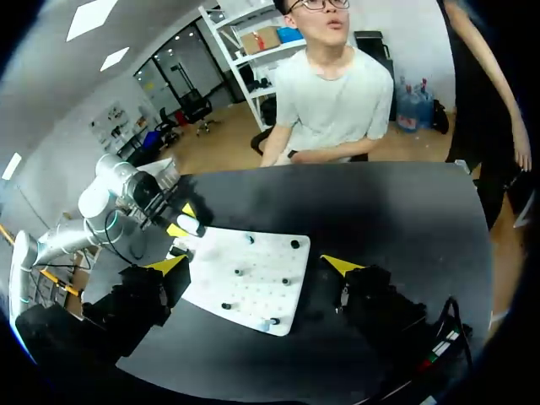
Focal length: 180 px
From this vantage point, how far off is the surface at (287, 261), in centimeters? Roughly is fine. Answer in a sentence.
In this image, the depth of the surface at (287, 261) is roughly 26 centimetres.
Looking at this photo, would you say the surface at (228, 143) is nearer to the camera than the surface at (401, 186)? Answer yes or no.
No.
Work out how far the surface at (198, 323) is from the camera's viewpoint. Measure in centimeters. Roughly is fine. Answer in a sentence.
By my estimate, the surface at (198, 323) is 23 centimetres from the camera.
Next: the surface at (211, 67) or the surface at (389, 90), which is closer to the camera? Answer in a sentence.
Of the surface at (211, 67) and the surface at (389, 90), the one in front from the camera's view is the surface at (389, 90).
